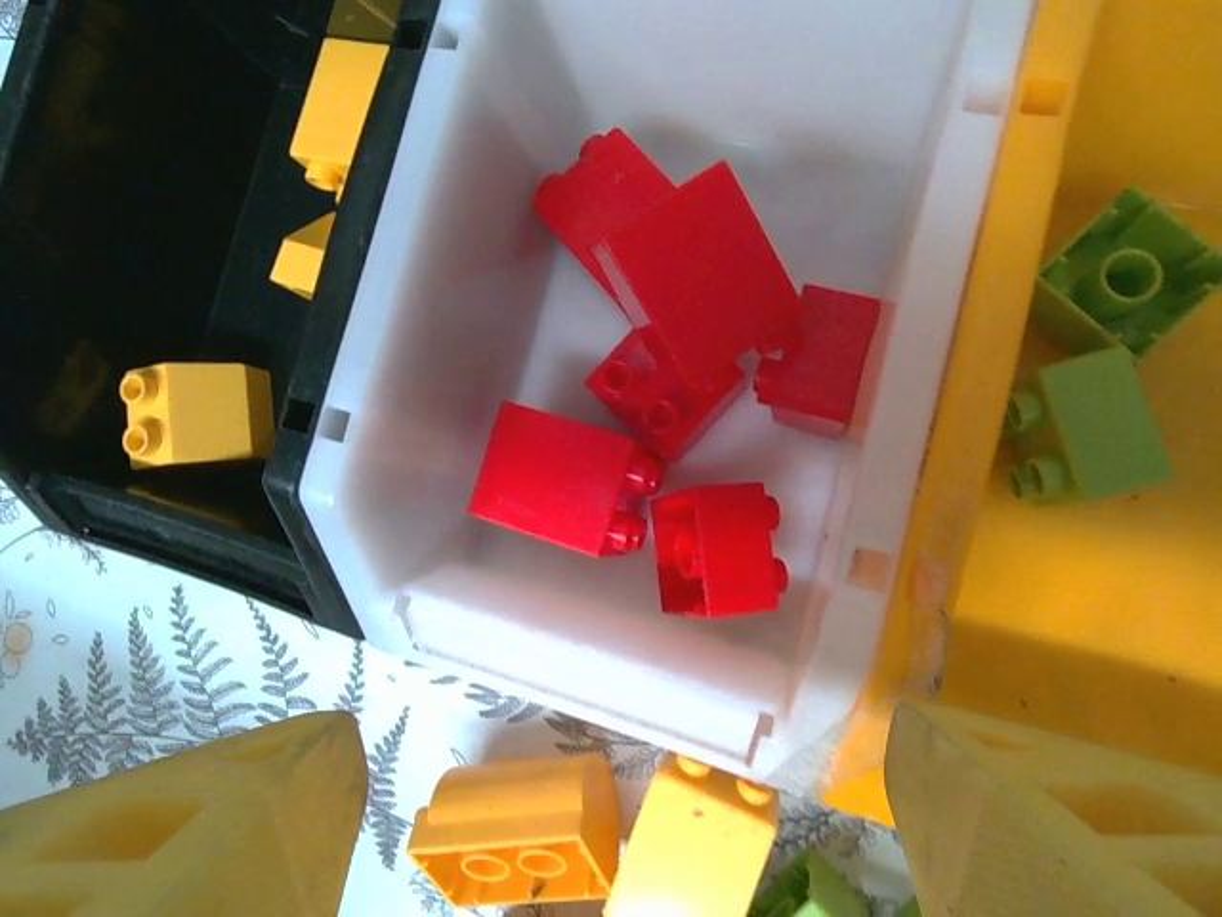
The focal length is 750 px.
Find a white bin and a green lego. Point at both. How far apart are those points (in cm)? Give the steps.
White bin: at (854, 115), depth ≈ 18.9 cm
Green lego: at (1131, 277), depth ≈ 17.8 cm
Gap across the image ≈ 7.7 cm
Depth gap = 18.9 - 17.8 = 1.1 cm
Distance = sqrt(gap across the image^2 + depth gap^2) = sqrt(7.7^2 + 1.1^2) = 7.8 cm
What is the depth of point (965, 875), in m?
0.07
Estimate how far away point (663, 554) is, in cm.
18.6
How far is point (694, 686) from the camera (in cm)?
17.0
